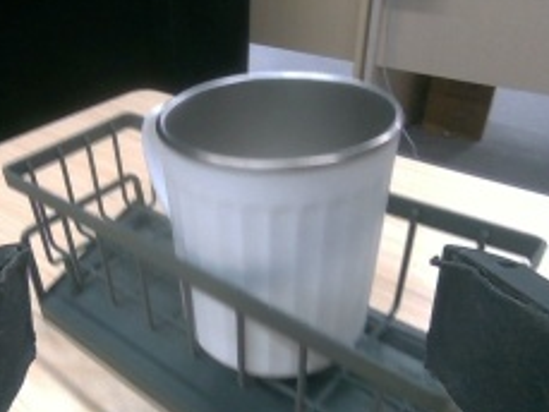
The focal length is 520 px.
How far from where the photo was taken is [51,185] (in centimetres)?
44.4

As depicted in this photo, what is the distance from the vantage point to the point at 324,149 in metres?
0.235

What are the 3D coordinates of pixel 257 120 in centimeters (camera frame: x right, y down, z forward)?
(-0.8, -3.7, 23.3)

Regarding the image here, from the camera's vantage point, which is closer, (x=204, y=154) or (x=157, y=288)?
(x=204, y=154)

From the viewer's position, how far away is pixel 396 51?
1.720m

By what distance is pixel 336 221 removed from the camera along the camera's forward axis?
17.2 cm

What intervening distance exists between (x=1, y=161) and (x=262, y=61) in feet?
7.895

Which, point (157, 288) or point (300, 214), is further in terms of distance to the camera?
point (157, 288)

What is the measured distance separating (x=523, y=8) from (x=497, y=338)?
5.323 feet

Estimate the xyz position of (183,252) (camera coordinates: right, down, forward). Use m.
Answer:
(-0.035, 0.018, 0.198)

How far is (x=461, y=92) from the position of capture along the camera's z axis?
205.0 centimetres

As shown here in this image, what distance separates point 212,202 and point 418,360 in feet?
0.444

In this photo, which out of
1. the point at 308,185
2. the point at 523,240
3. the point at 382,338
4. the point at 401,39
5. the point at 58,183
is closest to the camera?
the point at 308,185

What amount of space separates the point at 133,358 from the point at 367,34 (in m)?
1.600

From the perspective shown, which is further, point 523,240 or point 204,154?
point 523,240

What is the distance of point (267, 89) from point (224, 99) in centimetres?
1.9

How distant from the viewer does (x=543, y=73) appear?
1.542m

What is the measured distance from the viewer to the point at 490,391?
0.293ft

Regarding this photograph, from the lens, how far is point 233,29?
4.819 feet

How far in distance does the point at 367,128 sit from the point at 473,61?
60.64 inches

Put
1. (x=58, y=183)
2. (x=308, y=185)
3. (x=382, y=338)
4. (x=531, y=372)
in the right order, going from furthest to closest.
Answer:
(x=58, y=183), (x=382, y=338), (x=308, y=185), (x=531, y=372)

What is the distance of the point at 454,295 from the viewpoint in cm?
9.8

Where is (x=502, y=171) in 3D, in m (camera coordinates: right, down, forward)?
(0.746, -0.112, 1.911)
